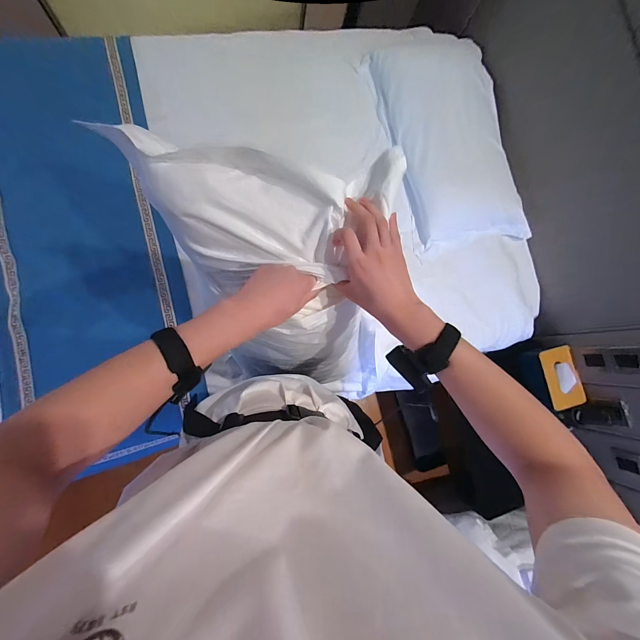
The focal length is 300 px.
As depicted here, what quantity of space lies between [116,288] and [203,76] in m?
0.767

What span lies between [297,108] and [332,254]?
949mm

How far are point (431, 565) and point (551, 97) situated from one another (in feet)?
4.798

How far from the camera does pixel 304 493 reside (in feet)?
0.865

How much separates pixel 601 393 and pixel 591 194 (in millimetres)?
655

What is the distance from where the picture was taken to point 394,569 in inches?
8.15

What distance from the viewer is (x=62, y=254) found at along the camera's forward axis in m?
0.806

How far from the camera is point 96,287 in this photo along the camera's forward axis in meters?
0.824

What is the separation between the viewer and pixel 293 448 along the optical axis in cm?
31.4

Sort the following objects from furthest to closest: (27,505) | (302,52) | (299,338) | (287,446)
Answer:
(302,52) > (299,338) > (287,446) > (27,505)

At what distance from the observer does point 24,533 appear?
0.212 m

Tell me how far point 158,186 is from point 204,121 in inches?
31.09

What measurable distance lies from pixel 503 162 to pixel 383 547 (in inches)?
47.59

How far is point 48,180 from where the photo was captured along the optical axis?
32.35 inches

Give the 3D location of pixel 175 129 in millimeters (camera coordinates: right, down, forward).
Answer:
(-450, -594, 946)

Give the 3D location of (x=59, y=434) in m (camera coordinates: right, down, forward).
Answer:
(-0.211, 0.092, 0.246)

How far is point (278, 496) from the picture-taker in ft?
0.844

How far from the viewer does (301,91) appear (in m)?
1.090

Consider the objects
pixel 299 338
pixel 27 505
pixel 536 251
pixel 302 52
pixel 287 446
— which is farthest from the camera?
pixel 536 251

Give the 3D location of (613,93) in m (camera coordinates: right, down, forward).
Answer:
(0.847, -0.655, 0.878)

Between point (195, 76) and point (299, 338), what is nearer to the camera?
point (299, 338)

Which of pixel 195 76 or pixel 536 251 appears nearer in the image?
pixel 195 76
